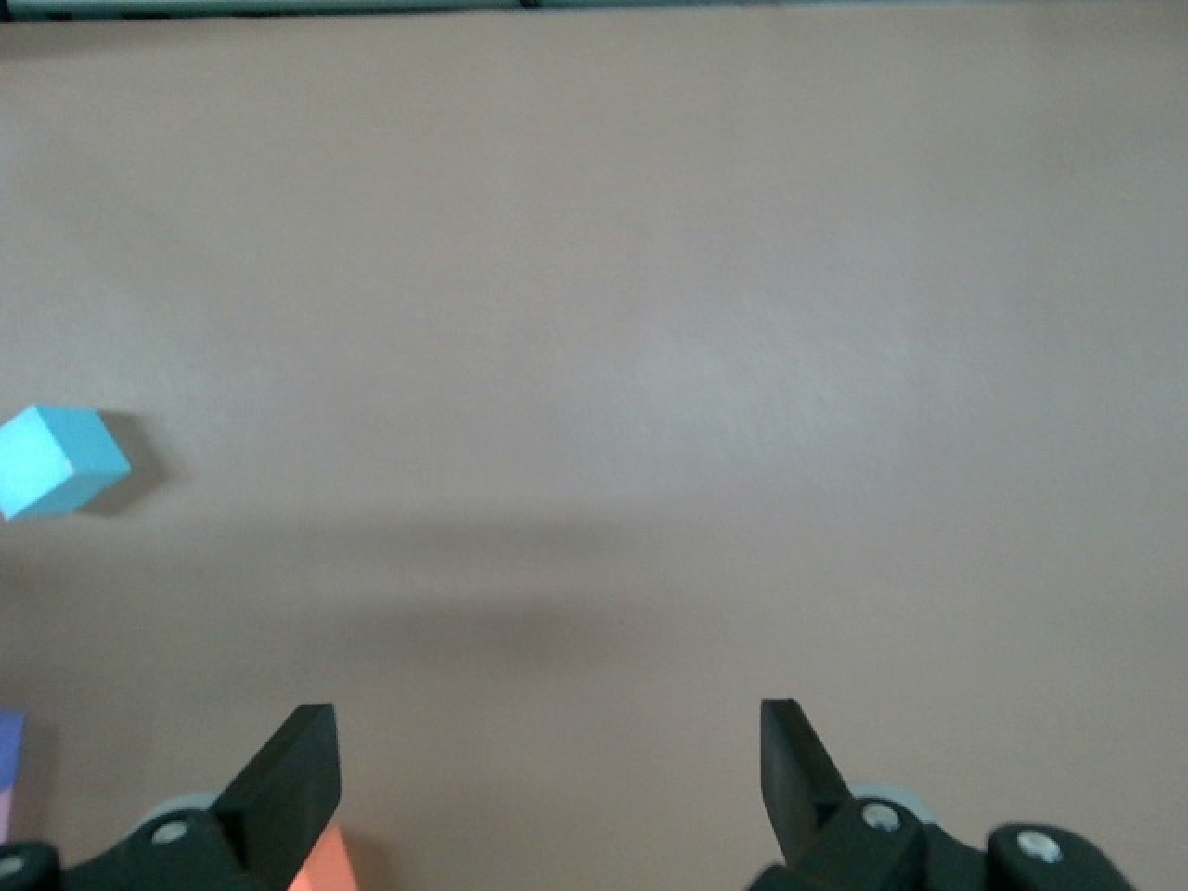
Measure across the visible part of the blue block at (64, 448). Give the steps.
Real size ≈ 8.1 cm
Endpoints: (64, 409), (64, 513)
Apparent size = 513 - 409 = 104 px
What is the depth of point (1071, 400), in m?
0.53
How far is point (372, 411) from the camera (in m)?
0.56
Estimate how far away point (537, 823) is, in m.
0.55
